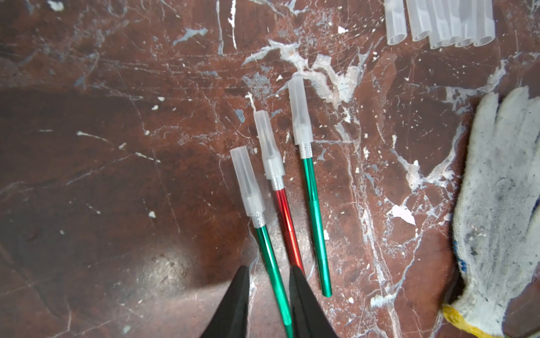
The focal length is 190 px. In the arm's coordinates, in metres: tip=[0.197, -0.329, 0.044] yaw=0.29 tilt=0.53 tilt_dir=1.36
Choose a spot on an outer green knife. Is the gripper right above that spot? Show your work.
Outer green knife: pixel (264, 243)
Spot straight below the gripper: (255, 247)
Offset right in the picture ~ 0.005 m
Offset up in the picture ~ 0.006 m
Picture right, in the arm's axes = (cos(yaw), sin(yaw)) = (cos(0.29), sin(0.29)) = (0.958, 0.286)
Picture up, in the arm's axes = (-sin(yaw), cos(yaw)) = (-0.286, 0.958)
Move = offset right * picture right + offset up * picture up = 0.005 * (0.958, 0.286) + 0.006 * (-0.286, 0.958) = (0.003, 0.007) m
New position = tip + move = (0.197, -0.329) + (0.003, 0.007) = (0.200, -0.322) m
Length of the move = sqrt(0.003**2 + 0.007**2) = 0.008 m
Lined up (within 0.02 m)? 0.008 < 0.02, so yes
